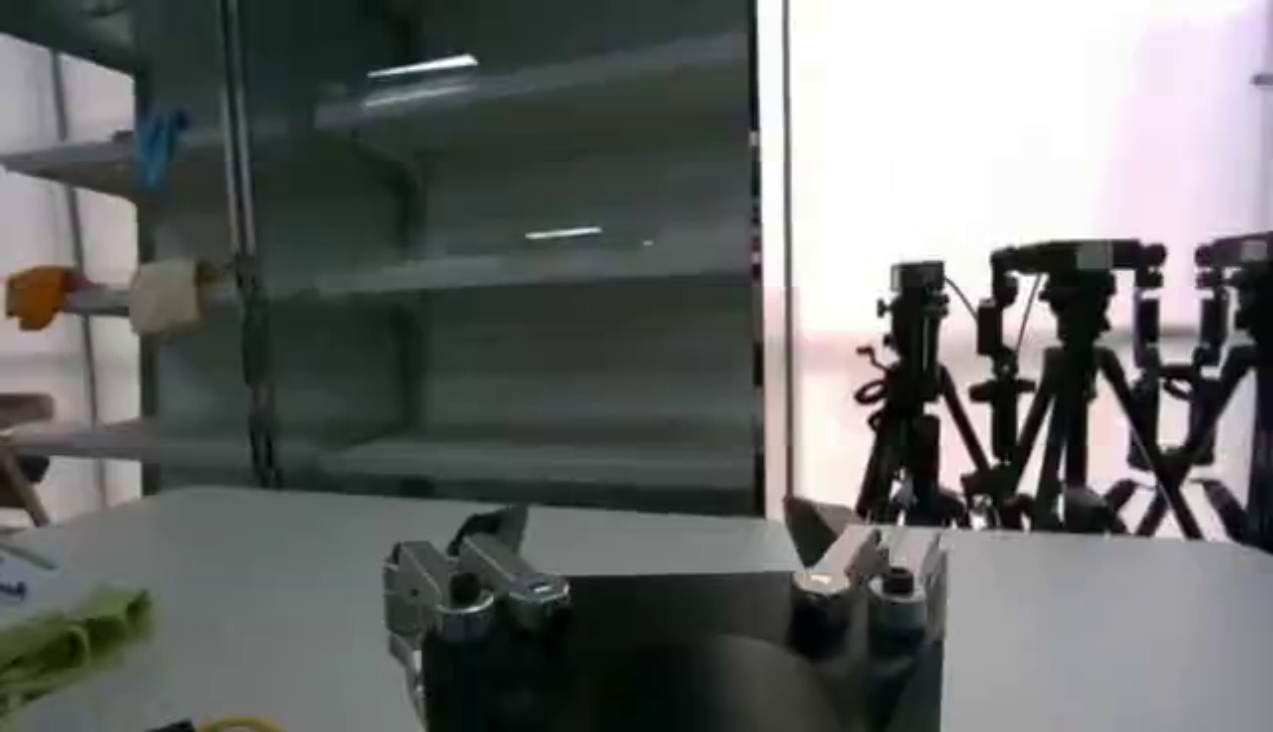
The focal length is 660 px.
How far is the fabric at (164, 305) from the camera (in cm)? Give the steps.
Actual size ≈ 15.4 cm
Opposite edges: (161, 262), (167, 331)
Size in pixels = sqrt((167 - 161)^2 + (331 - 262)^2) = 69 px
Distance from the camera = focal length * actual size / size in pixels = 660 * 15.4 / 69 = 147.3 cm
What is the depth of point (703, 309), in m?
1.448
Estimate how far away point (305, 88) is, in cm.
133.5
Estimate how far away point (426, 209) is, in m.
1.660
